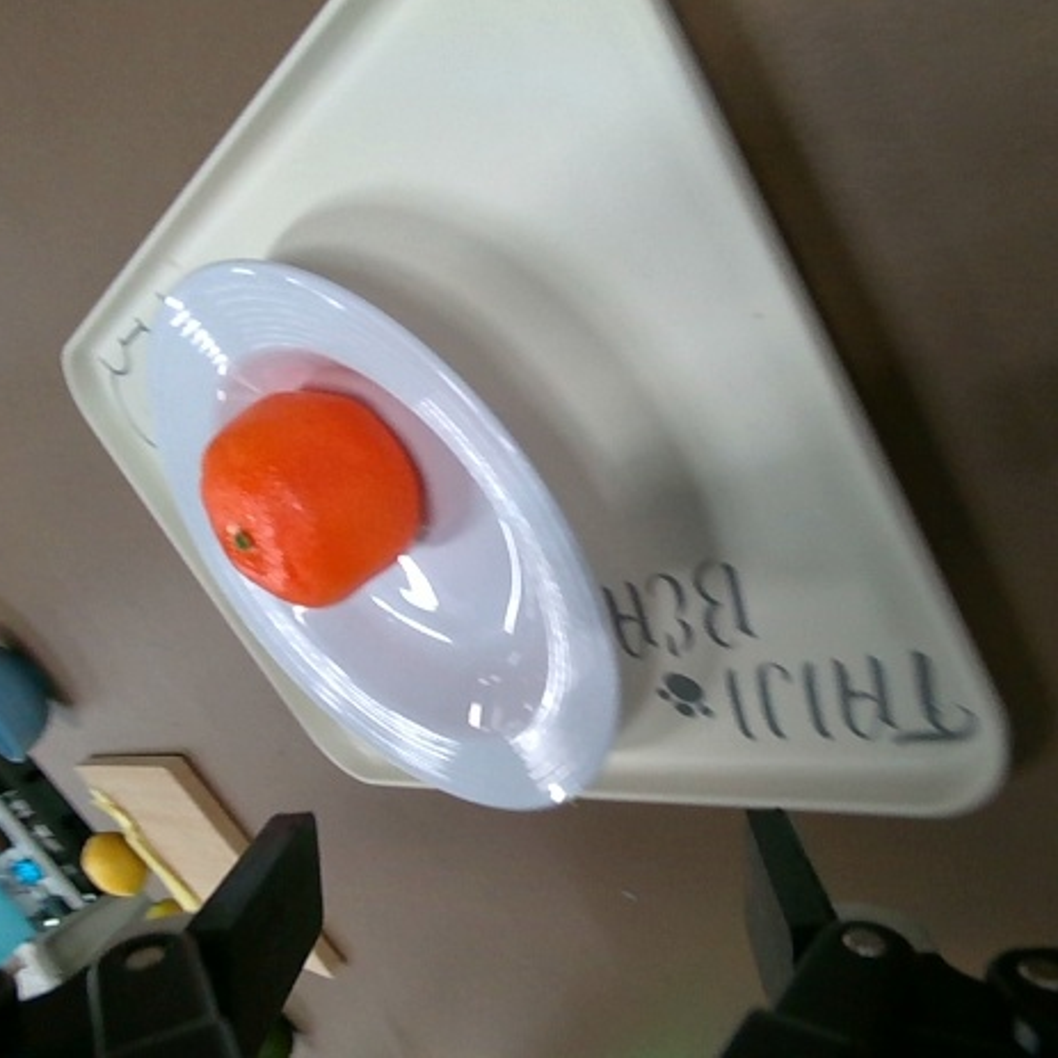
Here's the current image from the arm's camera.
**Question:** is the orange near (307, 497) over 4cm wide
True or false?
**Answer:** true

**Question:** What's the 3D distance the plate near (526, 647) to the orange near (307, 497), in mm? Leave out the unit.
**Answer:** 99

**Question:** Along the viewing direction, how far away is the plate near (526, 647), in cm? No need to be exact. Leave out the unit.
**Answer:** 33

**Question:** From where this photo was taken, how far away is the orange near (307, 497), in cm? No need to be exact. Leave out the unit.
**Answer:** 28

